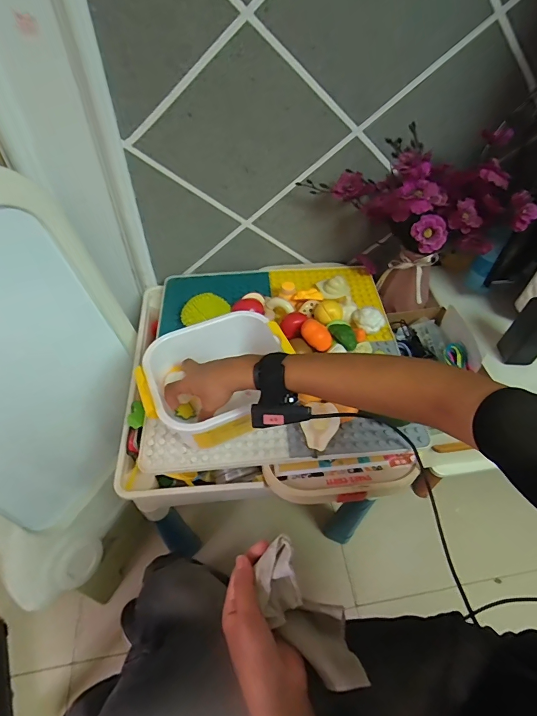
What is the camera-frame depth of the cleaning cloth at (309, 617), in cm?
37.1
